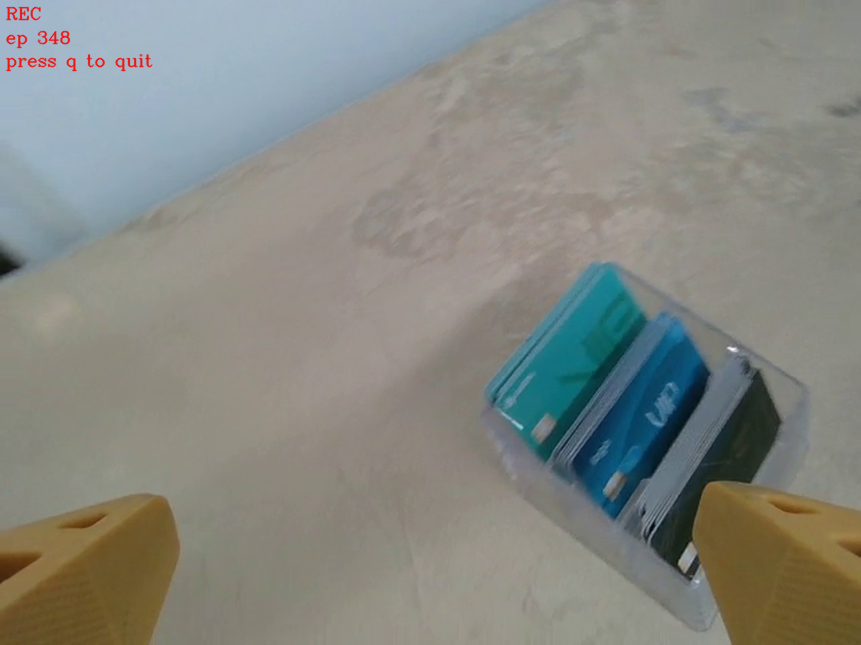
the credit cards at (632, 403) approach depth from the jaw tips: 11.5 cm
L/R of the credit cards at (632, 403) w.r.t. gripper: Right
